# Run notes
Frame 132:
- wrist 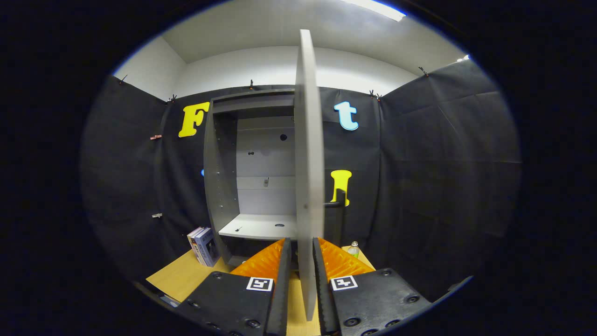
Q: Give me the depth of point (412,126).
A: That's 83.5 centimeters.
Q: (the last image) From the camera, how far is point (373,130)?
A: It's about 109.2 centimeters away.
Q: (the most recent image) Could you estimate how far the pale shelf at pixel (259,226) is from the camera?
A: 58.3 centimeters, roughly.
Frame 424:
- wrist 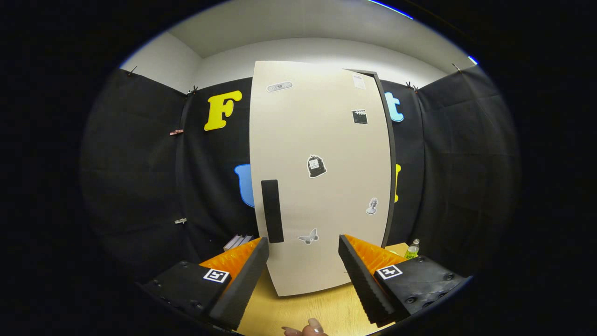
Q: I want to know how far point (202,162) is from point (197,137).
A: About 20.0 centimeters.
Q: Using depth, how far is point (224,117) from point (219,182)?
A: ~46.4 centimeters
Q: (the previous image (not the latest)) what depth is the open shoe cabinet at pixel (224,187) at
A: Approximately 60.7 centimeters.
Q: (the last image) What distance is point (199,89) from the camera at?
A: Close to 81.9 centimeters.
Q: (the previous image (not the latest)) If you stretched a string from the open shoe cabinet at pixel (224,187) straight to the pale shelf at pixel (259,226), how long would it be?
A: It comes to 24.6 centimeters.
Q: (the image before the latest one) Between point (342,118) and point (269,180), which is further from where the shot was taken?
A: Point (342,118) is farther.
